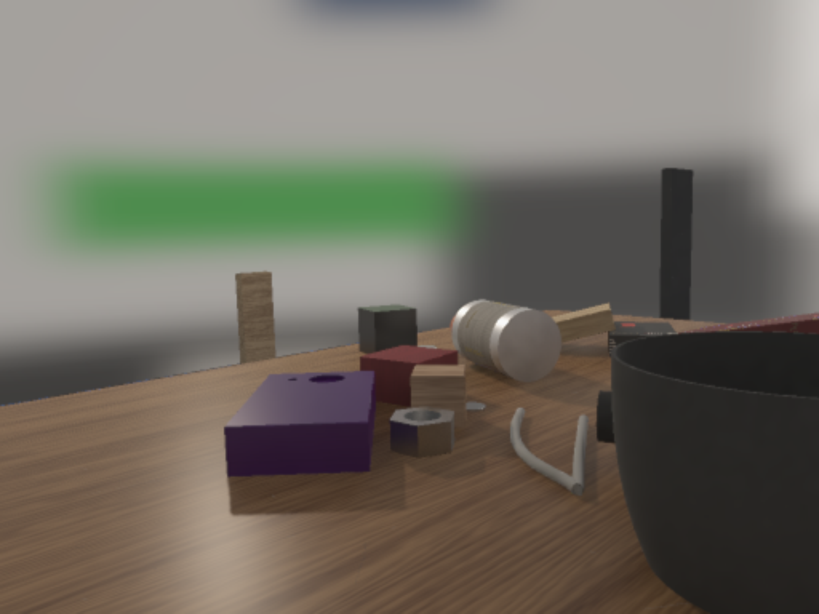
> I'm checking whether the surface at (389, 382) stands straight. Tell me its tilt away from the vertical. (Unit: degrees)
approximately 0°
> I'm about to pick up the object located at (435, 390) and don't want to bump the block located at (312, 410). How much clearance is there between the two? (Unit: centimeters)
approximately 2.7 cm
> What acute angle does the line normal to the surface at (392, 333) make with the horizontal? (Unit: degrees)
approximately 0°
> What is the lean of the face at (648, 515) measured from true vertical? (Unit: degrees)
approximately 12°
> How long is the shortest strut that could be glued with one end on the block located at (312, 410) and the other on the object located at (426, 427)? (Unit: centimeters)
approximately 1.2 cm
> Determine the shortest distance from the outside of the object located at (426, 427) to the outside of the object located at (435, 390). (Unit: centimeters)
approximately 1.7 cm
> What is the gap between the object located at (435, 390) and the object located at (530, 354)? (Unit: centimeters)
approximately 9.2 cm
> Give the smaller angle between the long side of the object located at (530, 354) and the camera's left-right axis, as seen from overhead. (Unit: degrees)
approximately 69°
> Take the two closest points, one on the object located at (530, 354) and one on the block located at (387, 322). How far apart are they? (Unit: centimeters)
approximately 4.5 cm
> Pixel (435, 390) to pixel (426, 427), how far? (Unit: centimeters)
approximately 5.9 cm
